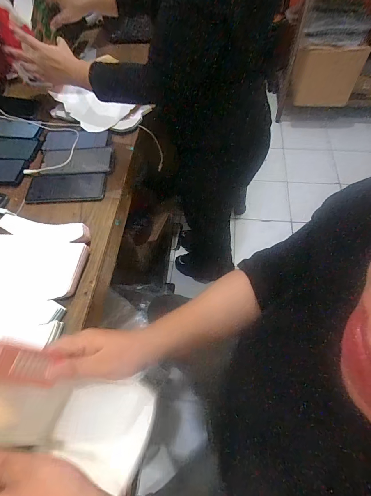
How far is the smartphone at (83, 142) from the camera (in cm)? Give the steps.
Opposite edges: (44, 141), (110, 139)
True size across the view ≈ 16.3 cm
Size in the image = √((110 − 44)² + (141 − 139)²) = 66 px
Focal length ≈ 280 px
Depth = focal length × true size ÷ size in the image = 280 × 16.3 ÷ 66 = 69.2 cm
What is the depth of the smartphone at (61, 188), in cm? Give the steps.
Opposite edges: (28, 189), (106, 186)
True size across the view ≈ 17.3 cm
Size in the image = √((106 − 28)² + (189 − 186)²) = 78 px
Depth = focal length × true size ÷ size in the image = 280 × 17.3 ÷ 78 = 62.1 cm
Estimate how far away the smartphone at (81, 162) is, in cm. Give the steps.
Opposite edges: (43, 162), (112, 160)
True size across the view ≈ 16.6 cm
Size in the image = √((112 − 43)² + (162 − 160)²) = 69 px
Depth = focal length × true size ÷ size in the image = 280 × 16.6 ÷ 69 = 67.4 cm
